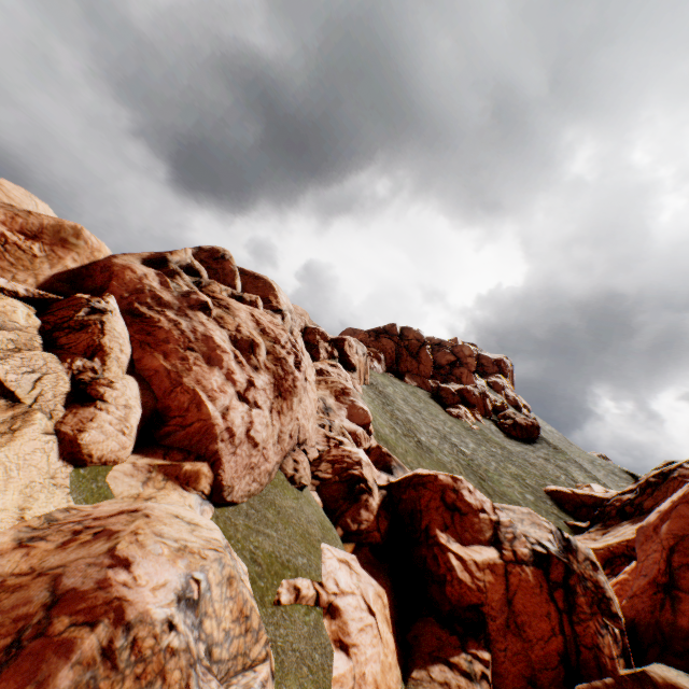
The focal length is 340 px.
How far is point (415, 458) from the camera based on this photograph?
3388cm

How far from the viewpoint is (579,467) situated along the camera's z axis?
5294 cm

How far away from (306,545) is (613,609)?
42.1 feet

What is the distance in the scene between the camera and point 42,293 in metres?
9.67

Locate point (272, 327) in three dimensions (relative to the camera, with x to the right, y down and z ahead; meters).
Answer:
(-2.95, -0.69, 14.17)

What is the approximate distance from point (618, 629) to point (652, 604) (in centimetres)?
366

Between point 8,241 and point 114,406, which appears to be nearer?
point 114,406

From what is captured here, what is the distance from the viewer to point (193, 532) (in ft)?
17.3

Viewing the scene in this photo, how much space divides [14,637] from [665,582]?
21766 millimetres

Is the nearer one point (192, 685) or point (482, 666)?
point (192, 685)

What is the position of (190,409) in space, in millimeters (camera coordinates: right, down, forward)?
(-4278, 1803, 9539)

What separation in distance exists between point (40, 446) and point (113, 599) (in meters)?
4.37

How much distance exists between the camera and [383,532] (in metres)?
12.7

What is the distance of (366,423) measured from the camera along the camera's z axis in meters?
27.0

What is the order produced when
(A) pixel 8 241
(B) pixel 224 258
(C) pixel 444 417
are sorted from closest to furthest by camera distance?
(A) pixel 8 241 → (B) pixel 224 258 → (C) pixel 444 417

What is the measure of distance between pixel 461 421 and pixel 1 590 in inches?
2280

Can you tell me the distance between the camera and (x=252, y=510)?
962cm

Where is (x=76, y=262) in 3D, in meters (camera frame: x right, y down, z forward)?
(-8.45, -2.60, 10.88)

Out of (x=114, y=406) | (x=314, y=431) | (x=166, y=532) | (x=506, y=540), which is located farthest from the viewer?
(x=314, y=431)

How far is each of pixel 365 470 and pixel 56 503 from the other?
1078 cm

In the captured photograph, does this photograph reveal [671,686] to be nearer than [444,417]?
Yes

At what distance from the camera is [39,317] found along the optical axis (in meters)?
9.06

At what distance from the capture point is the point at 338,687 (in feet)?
23.9
